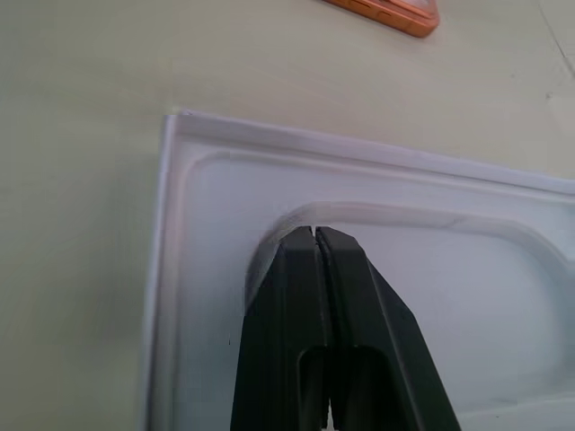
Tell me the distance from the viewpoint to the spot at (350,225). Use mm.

Roughly 115 mm.

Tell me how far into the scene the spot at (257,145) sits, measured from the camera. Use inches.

Approximately 4 in.

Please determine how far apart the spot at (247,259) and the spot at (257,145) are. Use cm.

My estimate is 4 cm.

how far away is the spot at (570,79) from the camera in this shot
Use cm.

It's 26 cm away.

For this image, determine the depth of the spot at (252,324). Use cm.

Depth: 6 cm.

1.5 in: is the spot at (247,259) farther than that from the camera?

yes

